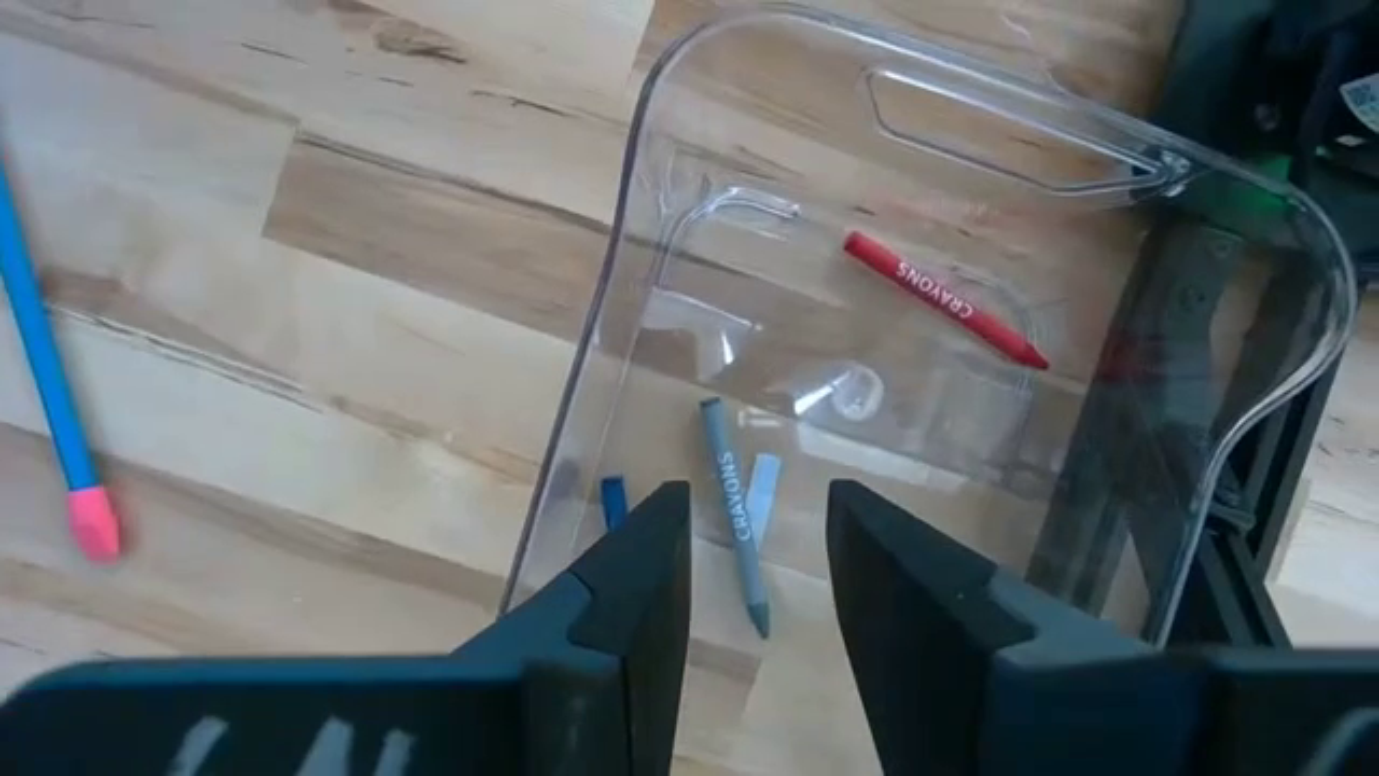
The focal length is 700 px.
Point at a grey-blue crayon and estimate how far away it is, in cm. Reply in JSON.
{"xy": [712, 408], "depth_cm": 25.5}
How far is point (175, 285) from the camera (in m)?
0.240
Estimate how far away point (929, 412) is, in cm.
26.5
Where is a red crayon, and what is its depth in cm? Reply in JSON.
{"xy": [912, 279], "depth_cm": 25.3}
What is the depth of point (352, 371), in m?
0.246
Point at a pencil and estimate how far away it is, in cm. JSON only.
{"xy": [93, 520], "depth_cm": 23.2}
